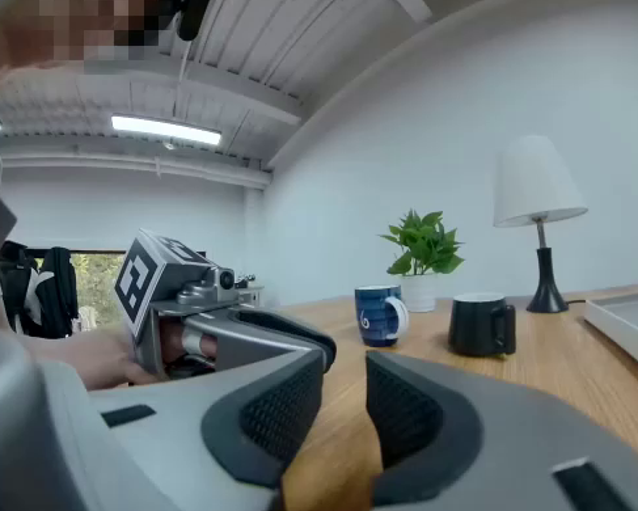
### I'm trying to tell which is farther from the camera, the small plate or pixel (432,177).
can't see any small plate

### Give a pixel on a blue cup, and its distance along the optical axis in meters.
(375,315), 0.28 m

